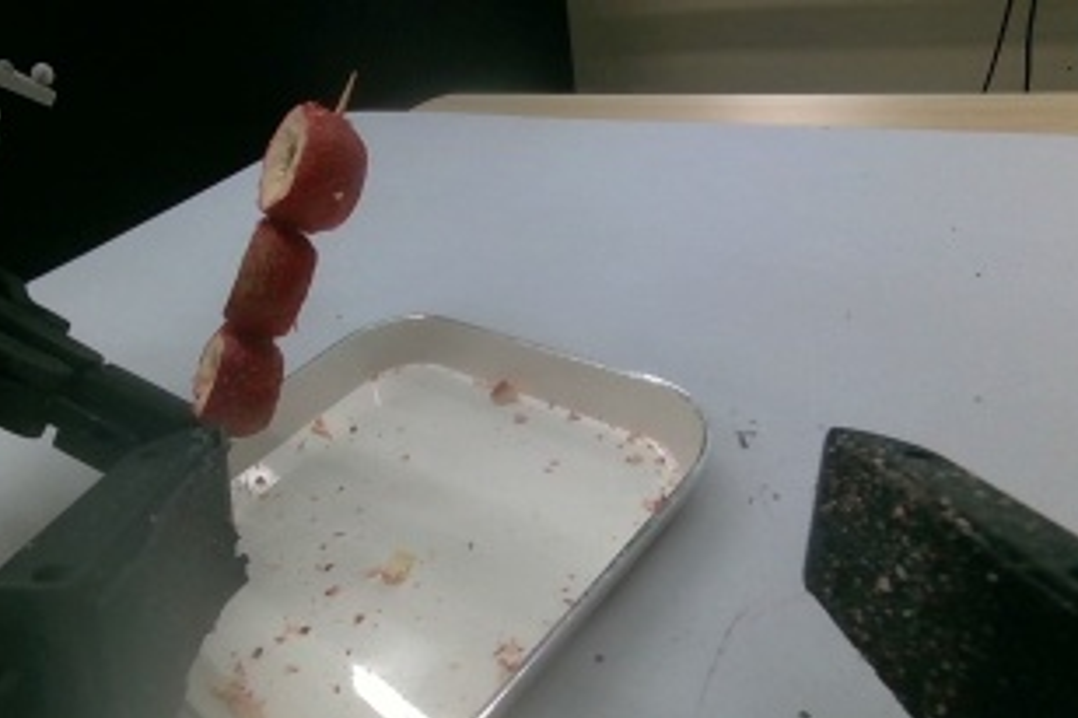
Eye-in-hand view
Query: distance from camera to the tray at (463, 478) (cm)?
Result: 23.3 centimeters
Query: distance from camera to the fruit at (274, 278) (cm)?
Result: 19.0 centimeters
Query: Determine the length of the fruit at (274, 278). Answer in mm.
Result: 27 millimeters
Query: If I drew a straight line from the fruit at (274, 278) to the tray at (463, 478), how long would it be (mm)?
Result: 84 millimeters
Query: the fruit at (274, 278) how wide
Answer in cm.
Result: 1.8 centimeters
